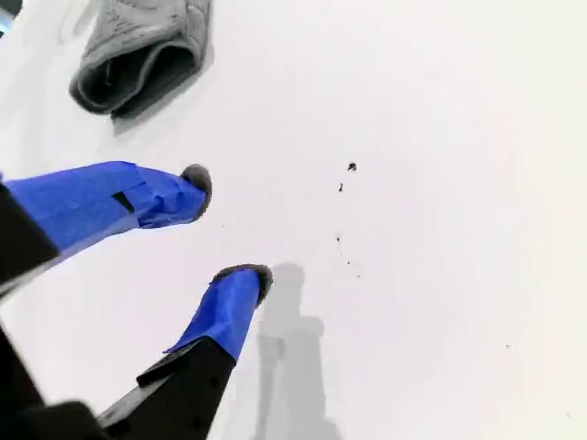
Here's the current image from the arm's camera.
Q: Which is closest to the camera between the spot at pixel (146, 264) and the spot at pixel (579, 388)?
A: The spot at pixel (579, 388).
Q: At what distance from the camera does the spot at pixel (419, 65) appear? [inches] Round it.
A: About 6 inches.
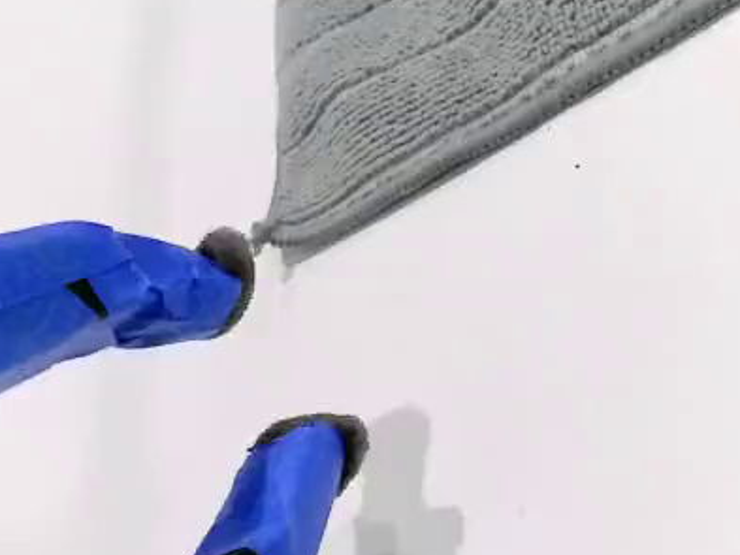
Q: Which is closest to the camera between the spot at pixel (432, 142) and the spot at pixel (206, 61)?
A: The spot at pixel (432, 142).
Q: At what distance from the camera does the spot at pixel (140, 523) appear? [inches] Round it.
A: About 8 inches.
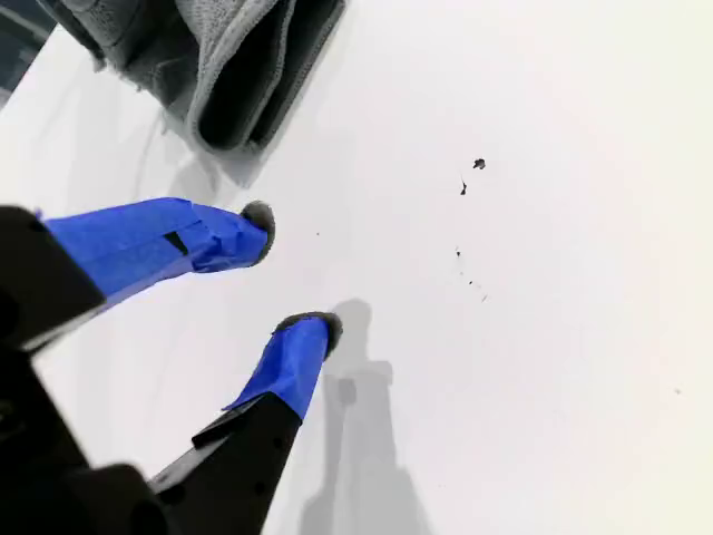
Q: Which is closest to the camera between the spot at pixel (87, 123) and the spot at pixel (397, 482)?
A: The spot at pixel (397, 482).
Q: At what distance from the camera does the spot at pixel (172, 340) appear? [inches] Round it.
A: About 8 inches.
